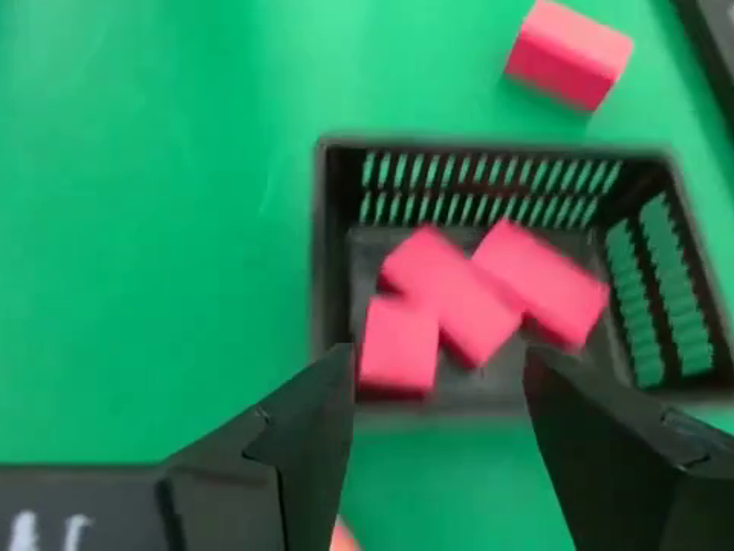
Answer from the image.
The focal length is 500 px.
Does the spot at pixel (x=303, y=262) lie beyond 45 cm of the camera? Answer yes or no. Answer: no
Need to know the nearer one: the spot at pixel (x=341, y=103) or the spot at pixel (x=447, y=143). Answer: spot at pixel (x=447, y=143)
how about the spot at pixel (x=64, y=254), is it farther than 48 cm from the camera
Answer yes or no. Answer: no
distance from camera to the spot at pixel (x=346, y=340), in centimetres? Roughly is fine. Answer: 20
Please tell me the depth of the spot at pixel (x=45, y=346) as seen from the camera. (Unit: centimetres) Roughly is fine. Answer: 20
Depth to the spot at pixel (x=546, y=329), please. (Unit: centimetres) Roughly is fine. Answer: 20
